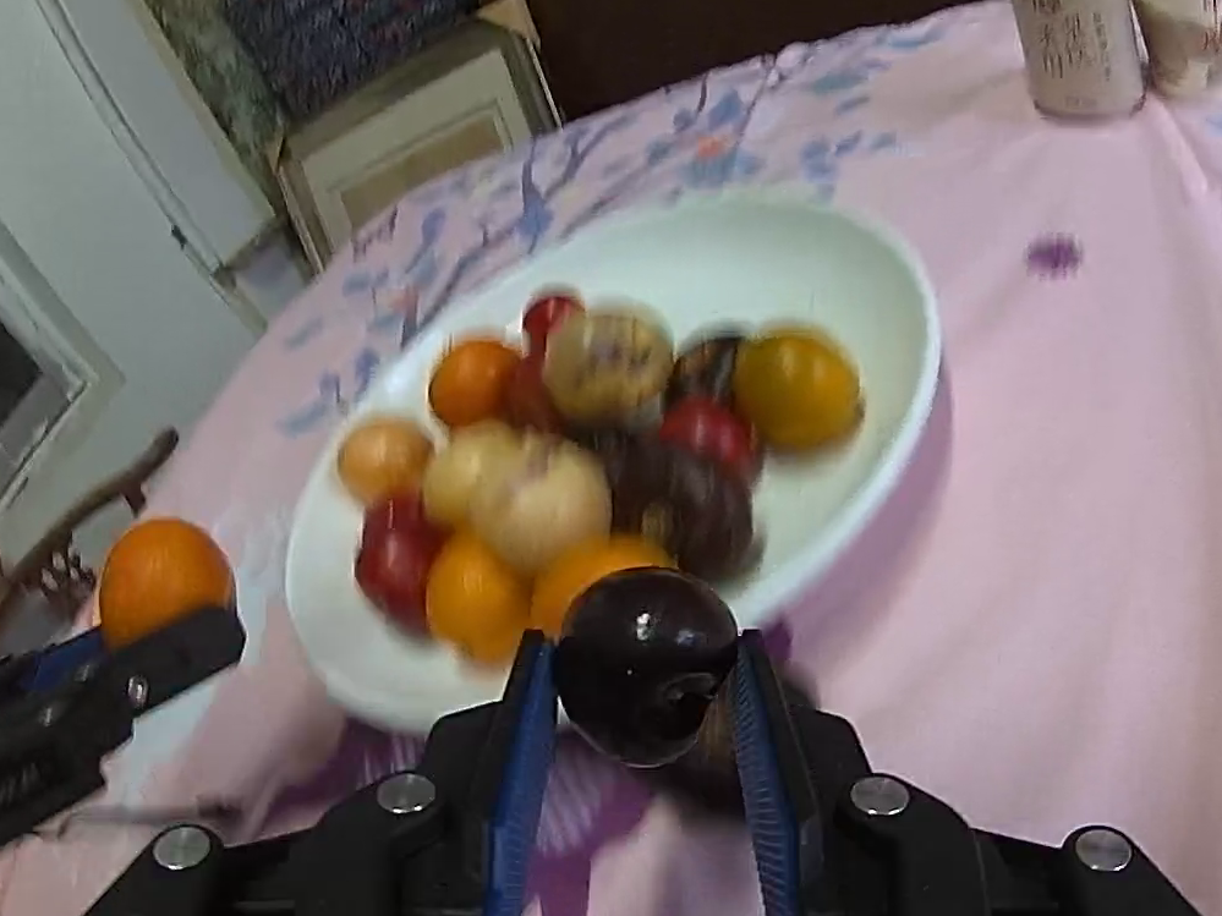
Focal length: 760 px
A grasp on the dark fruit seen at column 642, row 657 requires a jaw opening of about 28 mm.
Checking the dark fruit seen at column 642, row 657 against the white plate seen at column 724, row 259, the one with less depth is the dark fruit.
